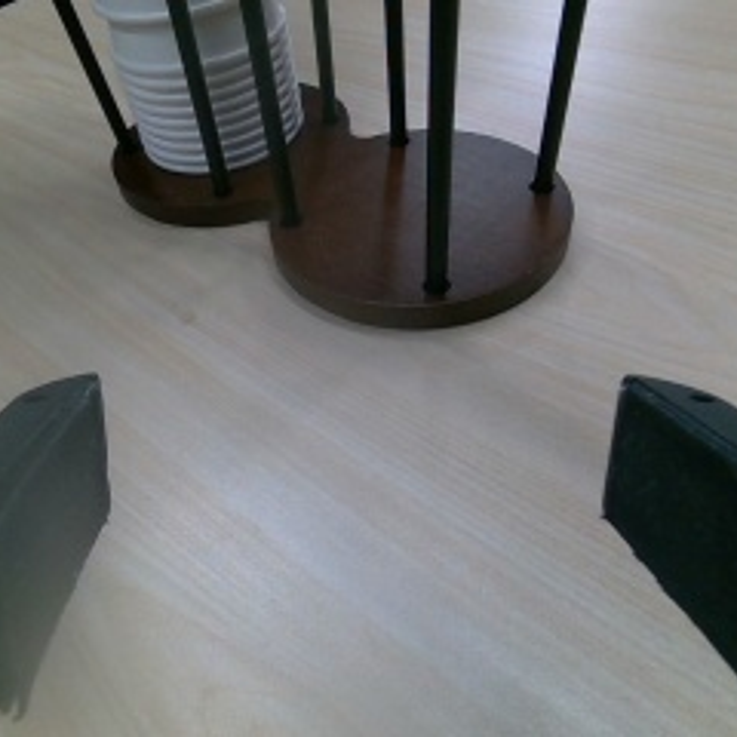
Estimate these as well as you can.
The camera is 154mm above the table.
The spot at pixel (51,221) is 0mm above the table.
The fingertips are 67mm off the table.
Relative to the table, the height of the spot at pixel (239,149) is 20mm.
